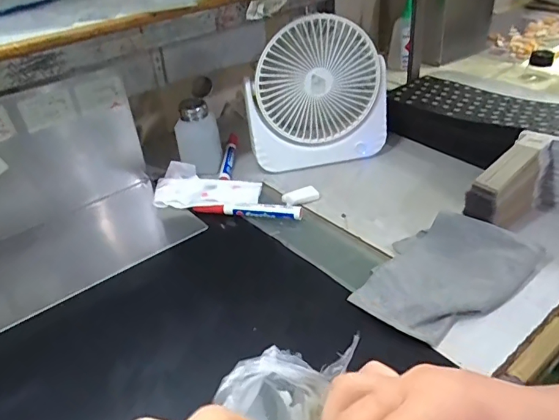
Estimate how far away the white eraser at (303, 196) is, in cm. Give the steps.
Endpoints: (282, 202), (318, 191)
Actual span ≈ 4.8 cm
Span in the image = √((318 - 282)² + (202 - 191)²) = 38 px
Focal length ≈ 470 px
Distance from the camera = focal length · actual span / span in the image = 470 · 4.8 / 38 = 59.4 cm
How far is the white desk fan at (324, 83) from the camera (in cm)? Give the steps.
Endpoints: (316, 12), (315, 166)
Actual span ≈ 20.9 cm
Span in the image = √((316 - 315)² + (166 - 12)²) = 154 px
Distance from the camera = focal length · actual span / span in the image = 470 · 20.9 / 154 = 63.8 cm
